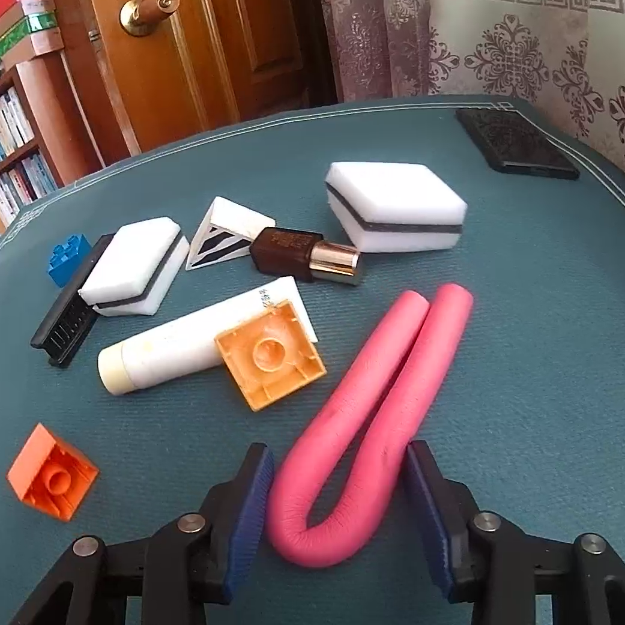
Distance of the pink foam tube at [349, 527] relative to the cream tube at [179, 348]? (Unit: centimetres) -> It comes to 10.2 centimeters.
At what distance from the camera does the brown bottle appear? (Unit: centimetres) -> The camera is 17.1 centimeters from the brown bottle.
How far should the jaws open to grab the pink foam tube at [349, 527]? (Unit: centimetres) -> Something like 3.1 centimeters.
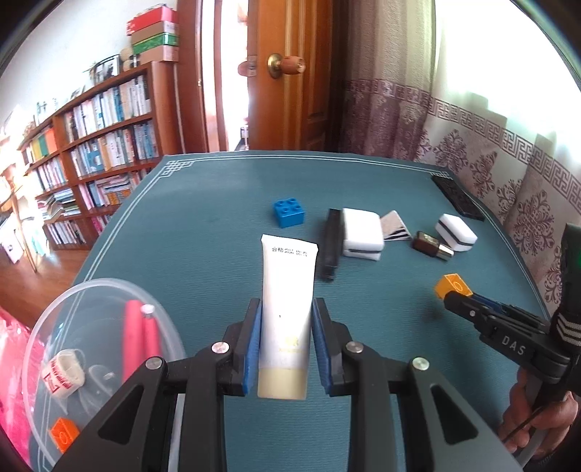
Distance of the blue block at [289, 214] relative to the bookshelf at [160, 92]? (Unit: centimetres) -> It comes to 98.5 centimeters.
At what distance from the camera does the bookshelf at [160, 92] appear? (Unit: centimetres) -> The camera is 70.7 centimeters from the bookshelf at [160, 92].
How far should the jaws open to grab the white plastic tube at [289, 259]? (Unit: centimetres) -> Something like 2.4 centimeters.
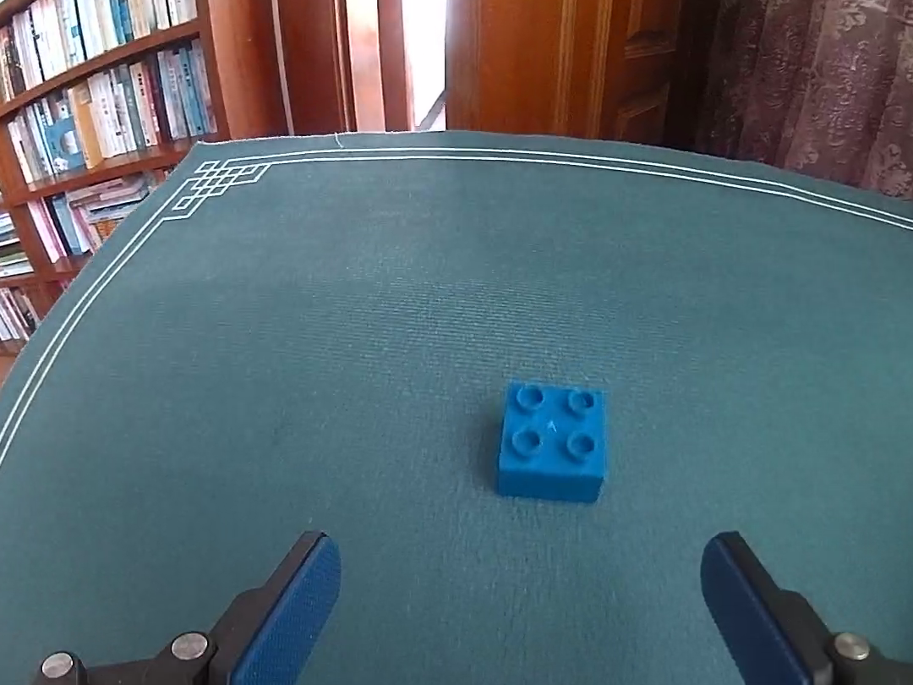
At what distance from the camera does the blue brick appear? (Unit: centimetres) -> The camera is 15.1 centimeters from the blue brick.
How far should the jaws open to grab the blue brick? (Unit: centimetres) -> Something like 3.1 centimeters.
